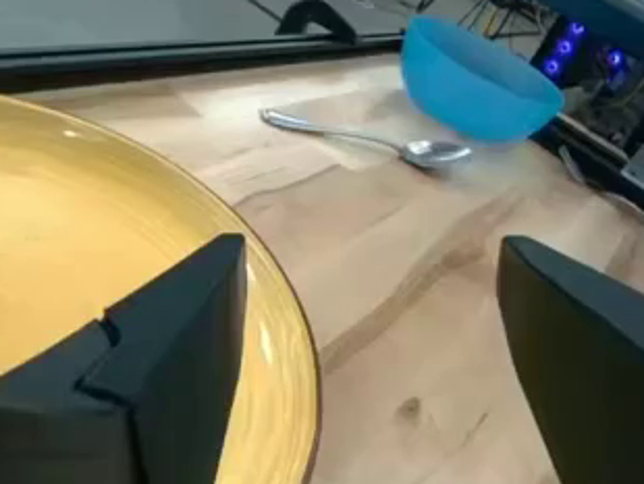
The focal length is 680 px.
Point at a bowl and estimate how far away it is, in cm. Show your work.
Location: (476, 86)
Edge pixels: (404, 51), (546, 121)
Apparent size = √((546 − 404)² + (121 − 51)²) = 158 px
Actual size ≈ 15.4 cm
Distance = focal length × actual size ÷ apparent size = 680 × 15.4 ÷ 158 = 66.3 cm
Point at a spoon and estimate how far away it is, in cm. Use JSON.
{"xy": [428, 156], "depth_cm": 55.9}
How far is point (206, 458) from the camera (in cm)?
8.2
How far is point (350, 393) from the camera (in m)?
0.314
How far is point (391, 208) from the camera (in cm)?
47.2
